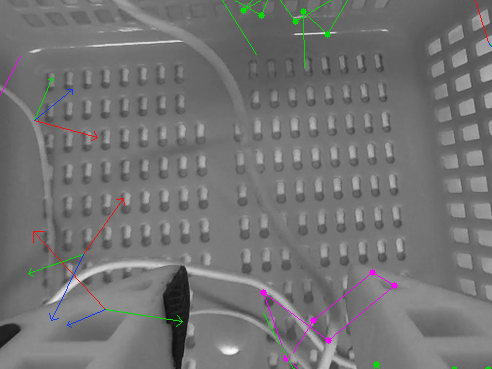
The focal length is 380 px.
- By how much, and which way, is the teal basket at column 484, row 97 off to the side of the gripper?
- Right 8.5 cm.
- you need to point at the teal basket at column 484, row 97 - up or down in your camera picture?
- Up.
